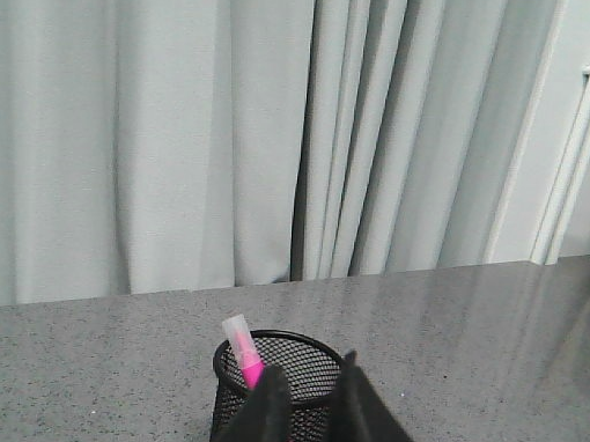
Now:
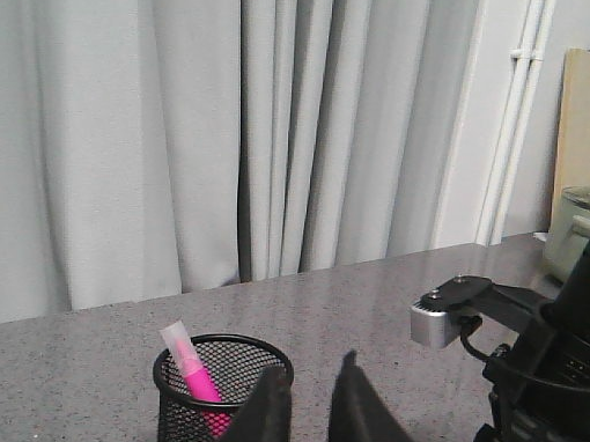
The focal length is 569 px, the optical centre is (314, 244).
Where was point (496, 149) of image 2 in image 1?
[560, 167]
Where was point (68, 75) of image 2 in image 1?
[147, 68]
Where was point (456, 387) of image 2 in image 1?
[505, 406]
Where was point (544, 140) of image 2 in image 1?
out of view
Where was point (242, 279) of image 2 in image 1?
[292, 278]
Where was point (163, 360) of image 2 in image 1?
[223, 351]
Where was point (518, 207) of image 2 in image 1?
[578, 228]
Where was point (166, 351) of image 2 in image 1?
[226, 342]
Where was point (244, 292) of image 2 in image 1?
[294, 290]
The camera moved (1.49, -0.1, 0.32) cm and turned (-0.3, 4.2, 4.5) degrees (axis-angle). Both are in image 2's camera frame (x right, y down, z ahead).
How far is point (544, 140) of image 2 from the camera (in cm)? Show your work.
Same point in image 1: out of view, so can't triangulate
Estimated depth ≈ 114.0 cm
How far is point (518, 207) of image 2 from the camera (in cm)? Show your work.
Same point in image 1: (578, 228)
Lens distortion: small
With the camera's turn undone = (578, 228) rotated by (0.3, -4.2, -4.5) degrees = (527, 207)
Disparity in x = 527 - 518 = 9 px, too small to triangulate
Estimated depth ≈ 116.1 cm
